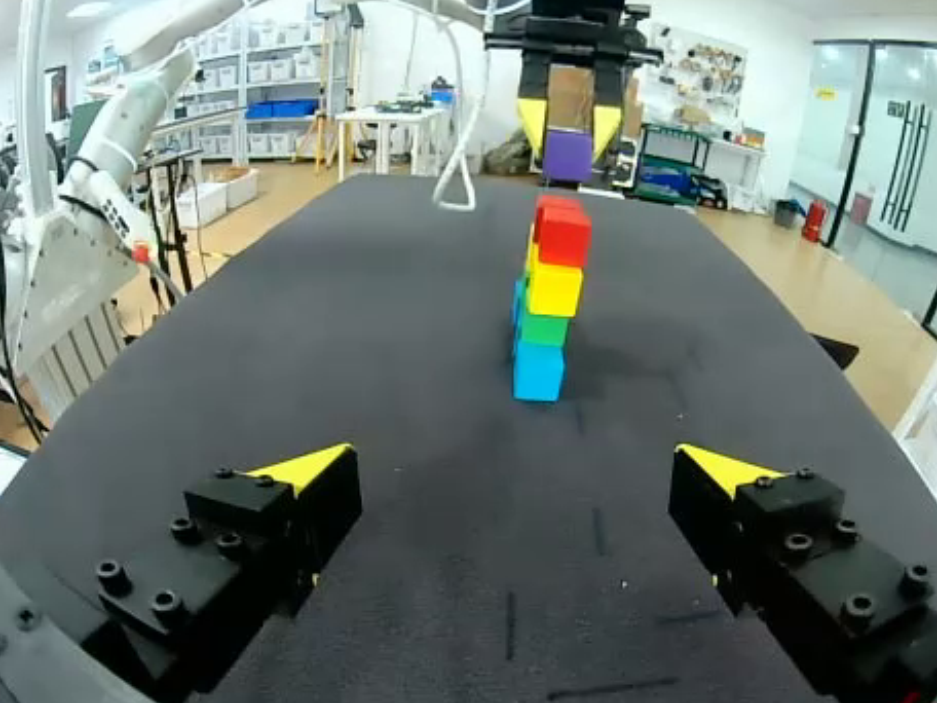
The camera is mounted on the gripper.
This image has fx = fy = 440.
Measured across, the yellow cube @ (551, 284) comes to 3.3 cm.
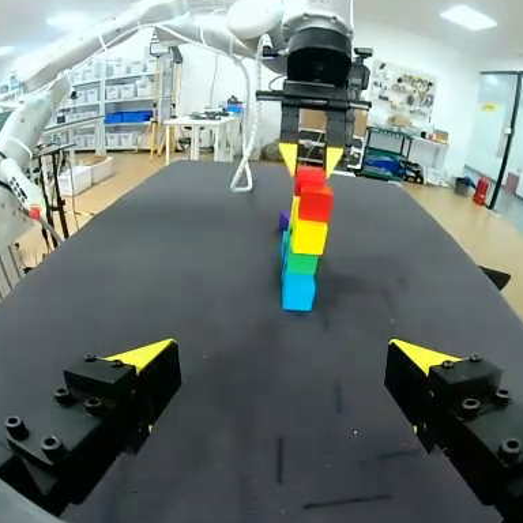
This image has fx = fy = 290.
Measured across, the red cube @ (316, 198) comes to 3.2 cm.
